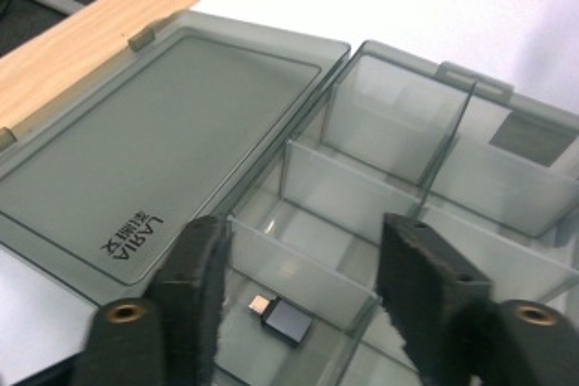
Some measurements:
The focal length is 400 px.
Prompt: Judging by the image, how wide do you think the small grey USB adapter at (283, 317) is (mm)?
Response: 14 millimeters.

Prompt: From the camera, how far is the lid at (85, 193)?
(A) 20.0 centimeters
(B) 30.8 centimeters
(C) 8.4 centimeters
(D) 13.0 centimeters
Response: (A) 20.0 centimeters

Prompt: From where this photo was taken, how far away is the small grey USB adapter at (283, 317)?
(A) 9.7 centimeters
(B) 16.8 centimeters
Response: (B) 16.8 centimeters

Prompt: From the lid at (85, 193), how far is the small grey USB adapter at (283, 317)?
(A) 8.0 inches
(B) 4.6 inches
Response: (B) 4.6 inches

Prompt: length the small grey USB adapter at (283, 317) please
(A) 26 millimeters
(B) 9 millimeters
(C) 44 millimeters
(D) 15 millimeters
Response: (A) 26 millimeters

